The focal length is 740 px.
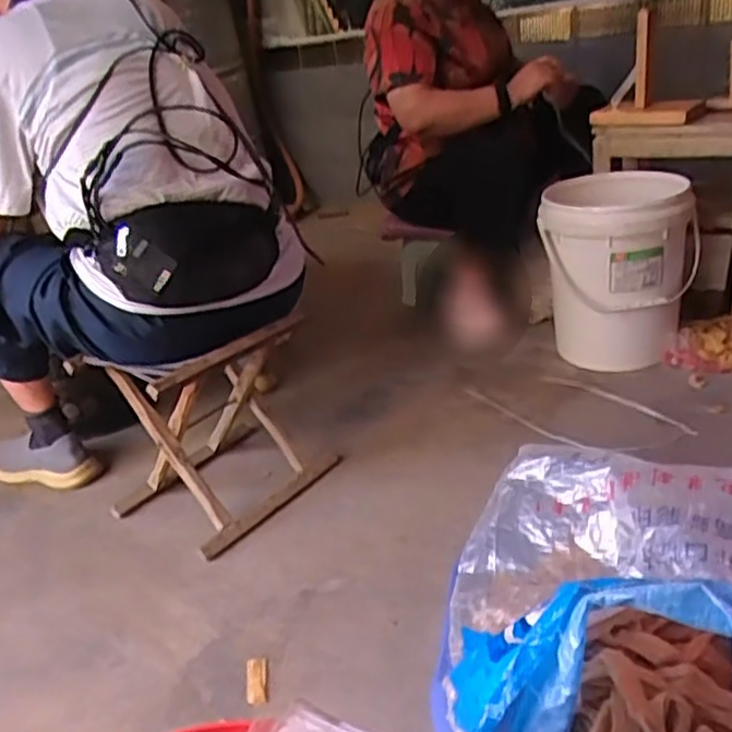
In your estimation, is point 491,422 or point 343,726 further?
point 491,422

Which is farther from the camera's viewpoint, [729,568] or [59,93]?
[59,93]

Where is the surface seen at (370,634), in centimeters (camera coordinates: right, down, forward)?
(0.6, 34.9, 95.5)

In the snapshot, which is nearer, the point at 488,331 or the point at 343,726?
the point at 343,726

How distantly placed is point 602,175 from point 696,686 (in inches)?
45.86

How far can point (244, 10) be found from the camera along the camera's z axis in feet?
8.682

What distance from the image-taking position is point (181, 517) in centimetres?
122.9

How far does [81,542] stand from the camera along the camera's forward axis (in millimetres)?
1227

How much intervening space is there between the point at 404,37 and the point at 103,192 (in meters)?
0.791

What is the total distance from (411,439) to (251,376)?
0.324 metres

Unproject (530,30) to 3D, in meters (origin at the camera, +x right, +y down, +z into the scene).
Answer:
(0.469, -0.952, 2.091)

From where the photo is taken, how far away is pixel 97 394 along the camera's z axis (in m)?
1.489

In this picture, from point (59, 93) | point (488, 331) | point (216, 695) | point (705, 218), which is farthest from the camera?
point (705, 218)

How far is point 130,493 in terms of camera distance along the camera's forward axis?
131.6 cm

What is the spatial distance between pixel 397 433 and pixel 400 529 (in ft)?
0.886

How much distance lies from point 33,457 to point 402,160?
1.028 m

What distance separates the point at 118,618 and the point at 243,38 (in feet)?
7.203

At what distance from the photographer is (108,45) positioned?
1047 millimetres

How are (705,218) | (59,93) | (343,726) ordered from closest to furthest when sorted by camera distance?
(343,726)
(59,93)
(705,218)

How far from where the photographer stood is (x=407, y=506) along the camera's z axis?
3.961 feet

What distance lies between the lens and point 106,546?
1.207 meters

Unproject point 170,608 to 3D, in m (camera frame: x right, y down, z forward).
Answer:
(-0.279, 0.348, 1.066)

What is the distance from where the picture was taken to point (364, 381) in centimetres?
159.6
